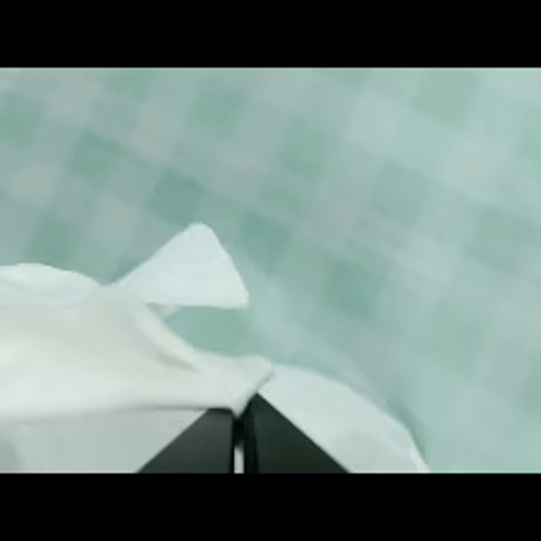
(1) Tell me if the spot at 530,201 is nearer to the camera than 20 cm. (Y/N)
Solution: N
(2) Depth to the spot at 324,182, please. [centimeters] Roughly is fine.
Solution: Its depth is about 44 cm.
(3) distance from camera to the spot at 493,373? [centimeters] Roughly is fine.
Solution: I'd estimate 41 cm.
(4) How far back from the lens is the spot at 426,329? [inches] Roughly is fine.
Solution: Roughly 17 in.
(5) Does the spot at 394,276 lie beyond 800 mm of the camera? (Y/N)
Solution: N
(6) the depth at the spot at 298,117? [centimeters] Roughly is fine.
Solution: Estimated at 45 cm.
